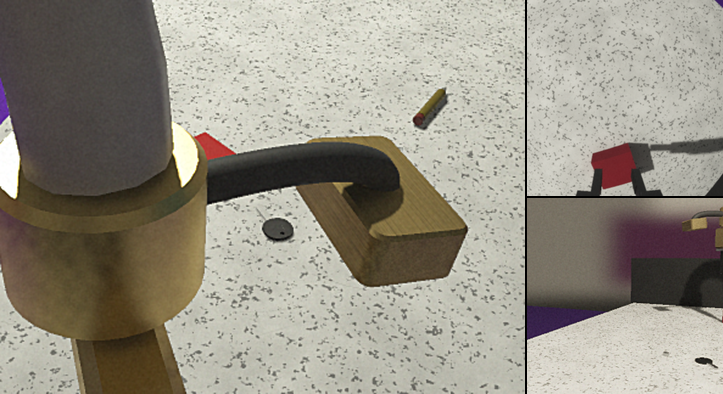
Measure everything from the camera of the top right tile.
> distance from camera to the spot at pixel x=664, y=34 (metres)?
0.230 m
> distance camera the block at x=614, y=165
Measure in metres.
0.209 m
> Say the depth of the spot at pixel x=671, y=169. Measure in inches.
10.2 in
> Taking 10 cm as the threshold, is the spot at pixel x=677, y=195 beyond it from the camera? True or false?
true
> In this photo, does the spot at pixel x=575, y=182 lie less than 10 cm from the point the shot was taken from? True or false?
false
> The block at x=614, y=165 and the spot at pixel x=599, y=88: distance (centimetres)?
12.0 cm
